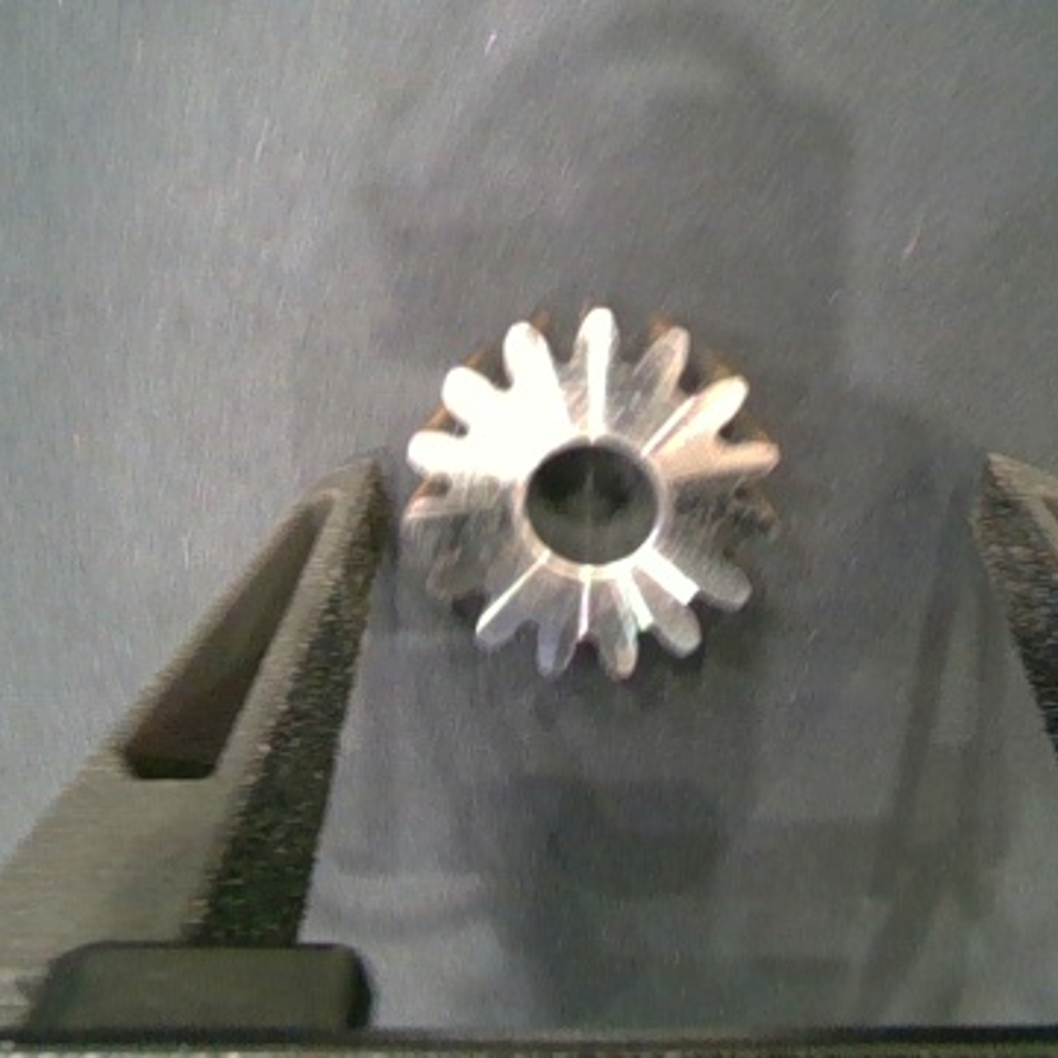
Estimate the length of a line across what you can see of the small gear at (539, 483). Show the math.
Actual size ≈ 4.4 cm
Endpoints: (410, 455), (757, 531)
Apparent size = √((757 - 410)² + (531 - 455)²) = 355 px
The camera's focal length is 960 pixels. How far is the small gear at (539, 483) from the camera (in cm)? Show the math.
Distance from the camera = focal length × actual size / apparent size = 960 × 4.4 / 355 = 11.9 cm
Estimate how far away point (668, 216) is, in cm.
12.1
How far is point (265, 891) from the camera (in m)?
0.08
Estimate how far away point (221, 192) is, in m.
0.12
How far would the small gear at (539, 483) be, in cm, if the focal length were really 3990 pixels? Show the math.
Distance from the camera = focal length × actual size / apparent size = 3990 × 4.4 / 355 = 49.5 cm
